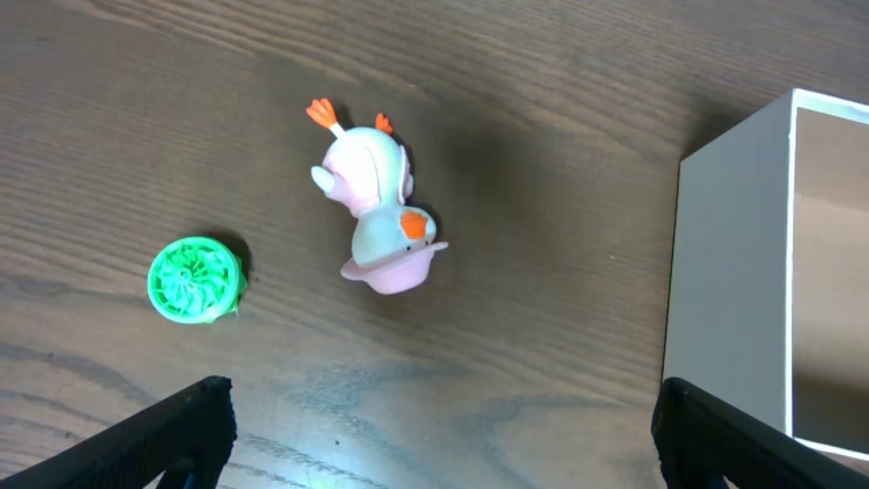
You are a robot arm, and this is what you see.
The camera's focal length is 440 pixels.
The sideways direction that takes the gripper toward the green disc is left.
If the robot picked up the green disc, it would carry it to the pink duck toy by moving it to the right in the frame.
